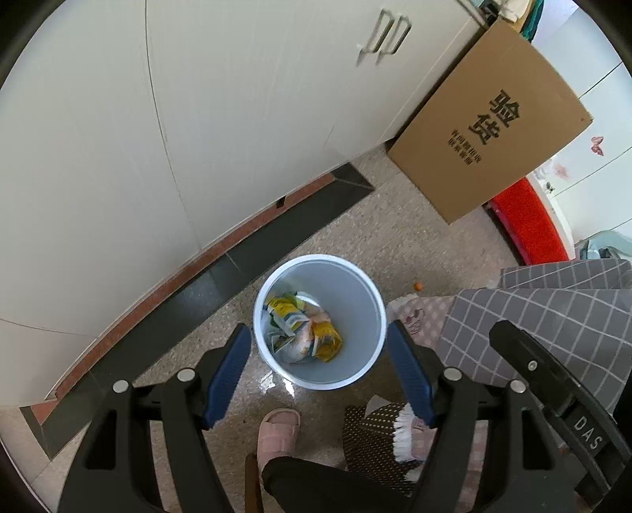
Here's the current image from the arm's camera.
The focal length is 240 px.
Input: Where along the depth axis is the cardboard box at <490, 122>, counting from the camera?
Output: 56.7 centimetres.
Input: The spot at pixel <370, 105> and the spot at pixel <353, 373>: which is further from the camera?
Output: The spot at pixel <370, 105>.
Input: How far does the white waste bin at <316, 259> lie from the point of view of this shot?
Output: 46.2 centimetres.
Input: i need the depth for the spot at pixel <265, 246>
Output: 71.4 centimetres.
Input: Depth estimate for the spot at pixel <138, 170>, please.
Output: 22.5 centimetres.
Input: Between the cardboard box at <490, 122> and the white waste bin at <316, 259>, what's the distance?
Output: 76.8 centimetres.
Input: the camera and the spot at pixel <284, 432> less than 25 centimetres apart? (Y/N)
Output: N.
